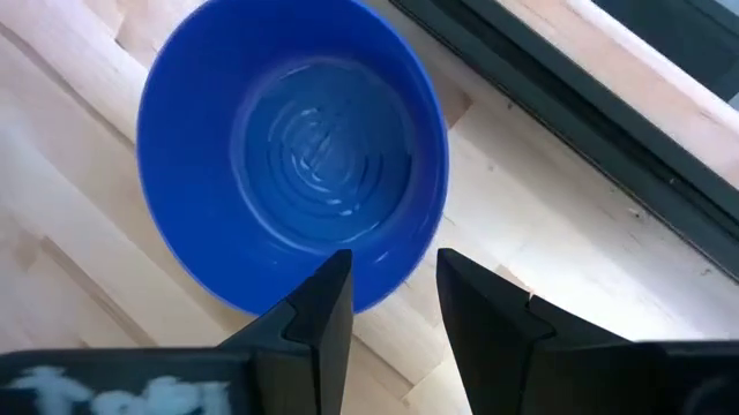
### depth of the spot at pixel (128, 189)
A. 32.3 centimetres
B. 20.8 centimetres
B

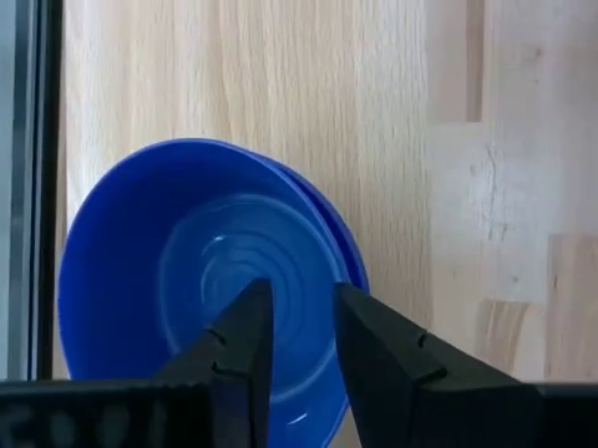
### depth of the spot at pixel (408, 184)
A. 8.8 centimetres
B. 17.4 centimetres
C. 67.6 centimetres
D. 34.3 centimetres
B

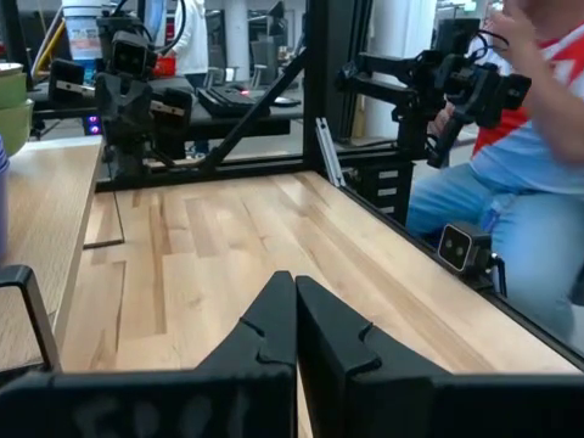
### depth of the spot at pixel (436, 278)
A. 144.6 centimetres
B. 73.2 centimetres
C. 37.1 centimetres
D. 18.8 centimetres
C

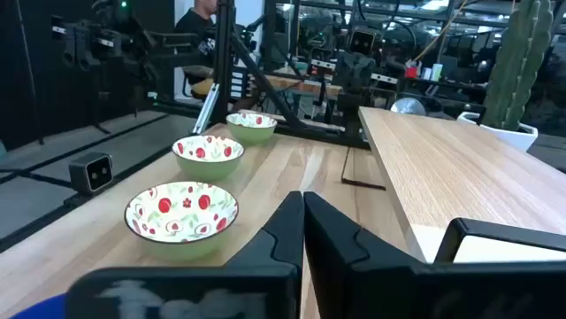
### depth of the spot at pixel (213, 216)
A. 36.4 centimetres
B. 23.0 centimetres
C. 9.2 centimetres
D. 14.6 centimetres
A

